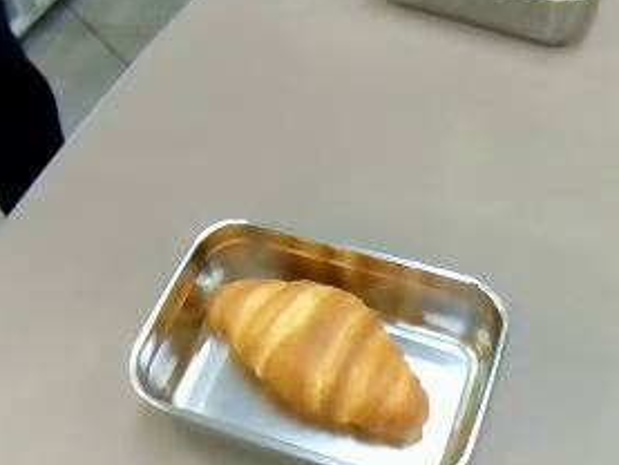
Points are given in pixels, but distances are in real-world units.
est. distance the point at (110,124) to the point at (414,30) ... 25.4 cm
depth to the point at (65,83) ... 197.1 cm
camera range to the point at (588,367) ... 45.9 cm
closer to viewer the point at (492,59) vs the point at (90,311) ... the point at (90,311)
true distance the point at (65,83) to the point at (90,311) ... 159.7 cm
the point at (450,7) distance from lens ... 64.8 cm
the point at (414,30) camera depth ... 65.4 cm
